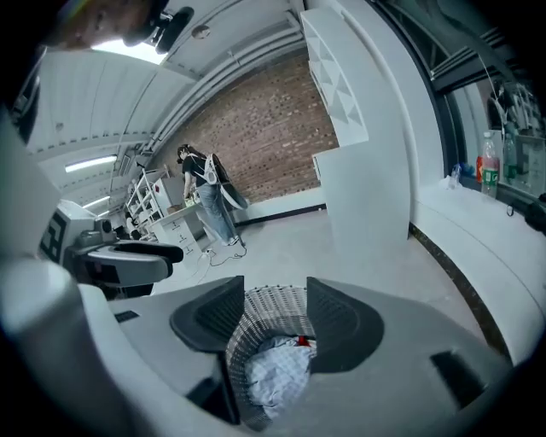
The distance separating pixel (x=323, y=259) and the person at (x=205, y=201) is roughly 1.53 m.
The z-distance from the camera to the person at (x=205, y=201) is 1.56 m.
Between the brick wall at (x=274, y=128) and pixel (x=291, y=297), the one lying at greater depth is the brick wall at (x=274, y=128).
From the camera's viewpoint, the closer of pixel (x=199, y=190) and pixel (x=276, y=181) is pixel (x=199, y=190).
